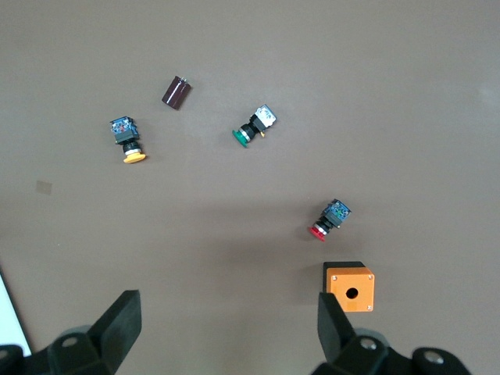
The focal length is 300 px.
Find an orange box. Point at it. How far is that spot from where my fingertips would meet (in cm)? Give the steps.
Where the fingertips would meet: pixel (232, 298), depth ~ 16.4 cm
Orange box: pixel (349, 280), depth ~ 53.5 cm
Forward = object depth - fingertip depth = 53.5 - 16.4 = 37.1 cm
Right of the fingertips ~ 18.4 cm
Down from the fingertips ~ 10.4 cm
Distance = sqrt(forward**2 + right**2 + down**2) = sqrt(37.1**2 + 18.4**2 + 10.4**2) = 42.7 cm
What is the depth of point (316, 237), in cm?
58.9
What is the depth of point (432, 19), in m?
0.530
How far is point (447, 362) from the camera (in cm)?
9.3
